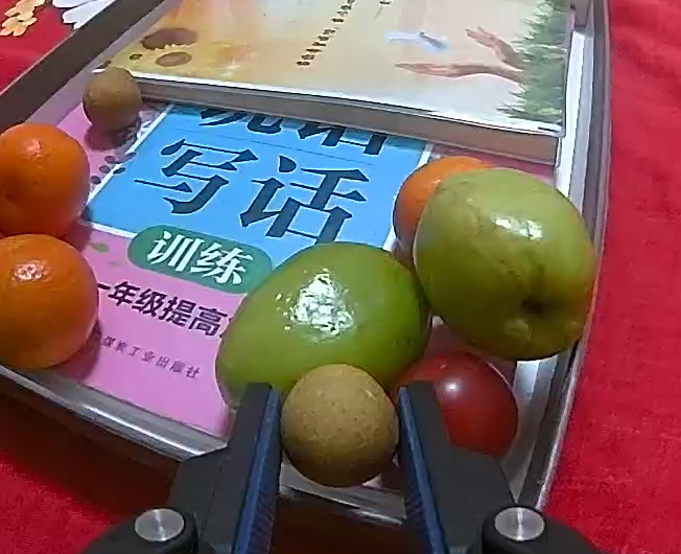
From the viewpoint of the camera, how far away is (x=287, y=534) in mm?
146

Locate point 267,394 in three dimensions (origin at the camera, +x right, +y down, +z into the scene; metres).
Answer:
(-0.013, 0.022, 0.116)

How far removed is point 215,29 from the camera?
0.289 meters

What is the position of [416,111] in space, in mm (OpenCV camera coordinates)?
(28, -60, 228)

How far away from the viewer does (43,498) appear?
154 mm

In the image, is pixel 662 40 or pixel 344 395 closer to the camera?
pixel 344 395

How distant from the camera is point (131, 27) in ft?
0.956

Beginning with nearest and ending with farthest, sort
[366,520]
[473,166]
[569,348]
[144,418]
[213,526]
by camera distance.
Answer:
[213,526], [366,520], [569,348], [144,418], [473,166]

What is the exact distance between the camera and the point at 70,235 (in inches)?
8.37

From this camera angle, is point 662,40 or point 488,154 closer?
point 488,154

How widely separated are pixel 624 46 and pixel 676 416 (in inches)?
7.90

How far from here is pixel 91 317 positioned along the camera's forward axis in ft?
0.551

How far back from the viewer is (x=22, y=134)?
193 mm

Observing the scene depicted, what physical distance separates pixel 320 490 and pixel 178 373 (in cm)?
6.2

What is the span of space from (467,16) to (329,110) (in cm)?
10.4

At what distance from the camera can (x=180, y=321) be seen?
18.6 centimetres

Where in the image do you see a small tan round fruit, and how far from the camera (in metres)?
(337, 428), 0.115 metres
